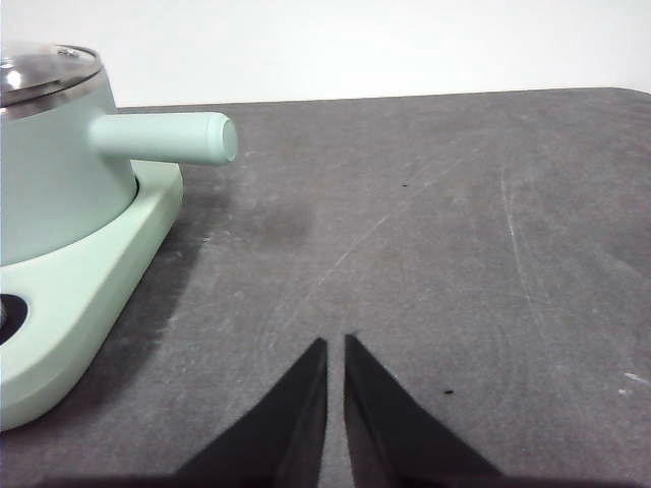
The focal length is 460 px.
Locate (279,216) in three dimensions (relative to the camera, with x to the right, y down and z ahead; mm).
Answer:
(-49, -24, 409)

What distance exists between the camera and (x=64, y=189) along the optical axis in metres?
0.269

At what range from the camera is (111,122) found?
277 mm

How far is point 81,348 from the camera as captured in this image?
231 mm

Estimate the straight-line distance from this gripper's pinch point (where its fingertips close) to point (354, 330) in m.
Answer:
0.168

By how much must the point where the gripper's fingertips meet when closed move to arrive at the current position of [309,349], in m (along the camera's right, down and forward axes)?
(-0.007, -0.004, -0.012)

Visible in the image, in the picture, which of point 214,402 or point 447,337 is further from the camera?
point 447,337

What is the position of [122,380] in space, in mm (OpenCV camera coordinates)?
(-120, 79, 262)

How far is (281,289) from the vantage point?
1.065 feet

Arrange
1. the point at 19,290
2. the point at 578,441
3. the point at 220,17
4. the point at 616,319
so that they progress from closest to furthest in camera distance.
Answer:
the point at 578,441 < the point at 19,290 < the point at 616,319 < the point at 220,17

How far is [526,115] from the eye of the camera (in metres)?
0.594

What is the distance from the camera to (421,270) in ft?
1.098

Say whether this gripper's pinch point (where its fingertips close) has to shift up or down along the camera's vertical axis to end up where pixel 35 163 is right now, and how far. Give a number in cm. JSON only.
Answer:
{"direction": "up", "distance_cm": 7.3}

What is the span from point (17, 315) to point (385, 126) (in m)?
0.457

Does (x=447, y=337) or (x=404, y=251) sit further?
(x=404, y=251)

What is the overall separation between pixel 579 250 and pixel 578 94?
41.3 cm

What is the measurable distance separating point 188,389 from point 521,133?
468 millimetres

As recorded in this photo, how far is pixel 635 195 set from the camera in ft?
1.356

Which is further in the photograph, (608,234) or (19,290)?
(608,234)

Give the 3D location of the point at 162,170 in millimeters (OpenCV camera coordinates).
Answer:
(-135, -57, 362)

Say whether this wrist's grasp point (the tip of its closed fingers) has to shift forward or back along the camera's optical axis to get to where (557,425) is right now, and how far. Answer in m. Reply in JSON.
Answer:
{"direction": "forward", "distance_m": 0.106}

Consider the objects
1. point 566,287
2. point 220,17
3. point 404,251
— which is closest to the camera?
point 566,287

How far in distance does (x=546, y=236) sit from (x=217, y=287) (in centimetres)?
25.8

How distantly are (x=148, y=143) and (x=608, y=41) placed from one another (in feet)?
2.125

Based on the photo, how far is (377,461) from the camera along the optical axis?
0.077 m

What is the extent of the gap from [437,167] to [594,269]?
196mm

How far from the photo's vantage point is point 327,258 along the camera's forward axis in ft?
1.158
